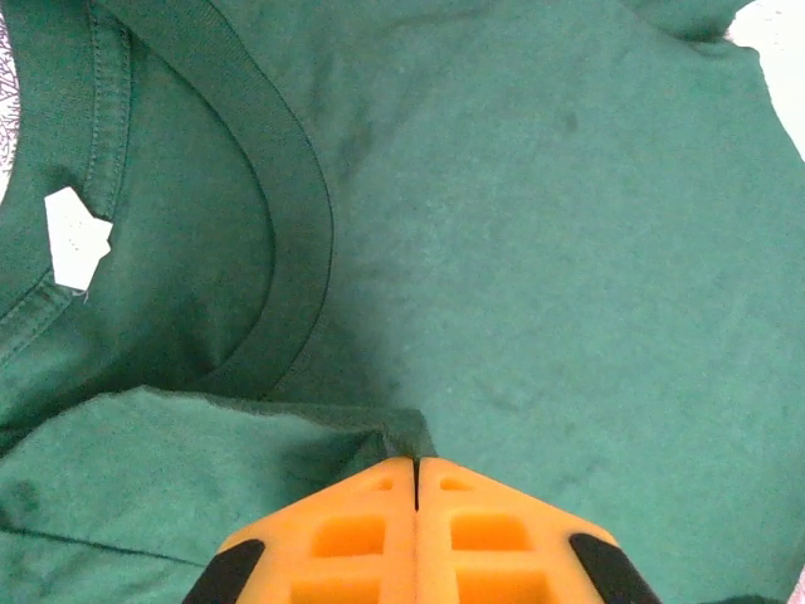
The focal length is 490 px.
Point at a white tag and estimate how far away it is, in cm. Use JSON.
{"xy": [79, 235], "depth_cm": 16.5}
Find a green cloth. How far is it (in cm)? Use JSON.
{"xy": [566, 181], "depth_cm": 25.7}
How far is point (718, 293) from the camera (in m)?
0.329
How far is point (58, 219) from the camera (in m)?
0.161
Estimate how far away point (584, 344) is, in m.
0.283
